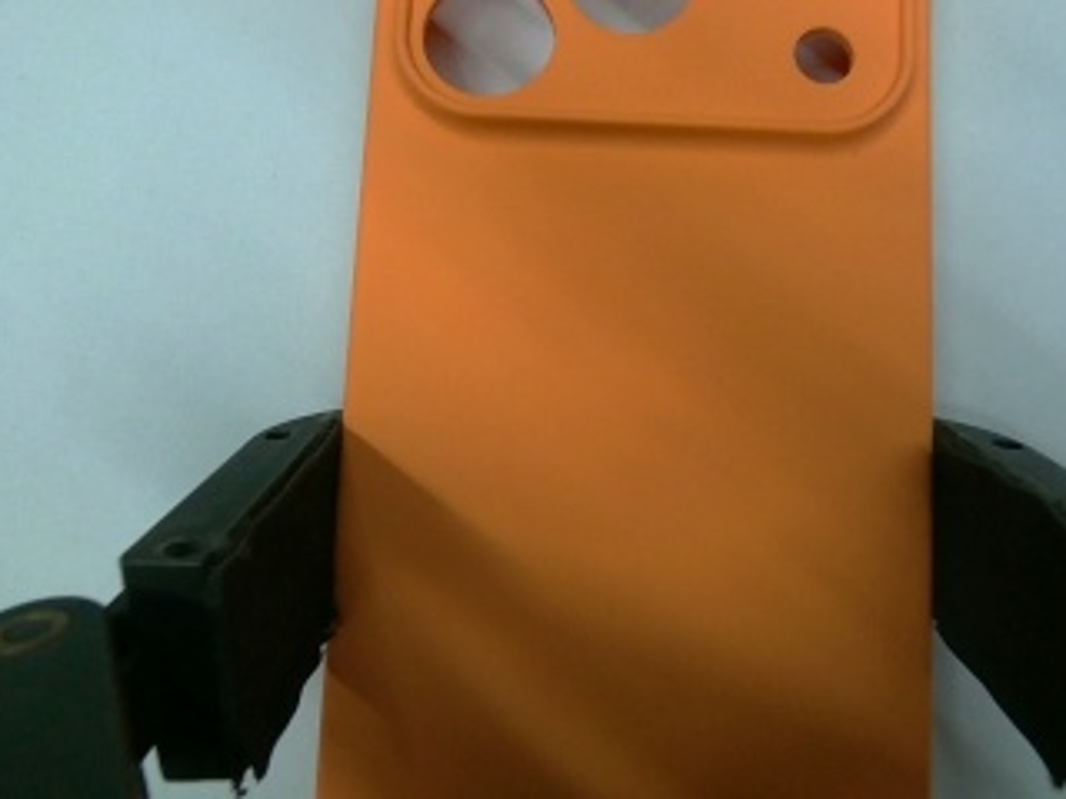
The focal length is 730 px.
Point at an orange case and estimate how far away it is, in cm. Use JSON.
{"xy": [631, 557], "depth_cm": 8.0}
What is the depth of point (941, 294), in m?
0.10
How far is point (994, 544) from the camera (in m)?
0.07
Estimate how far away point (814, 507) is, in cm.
8.0
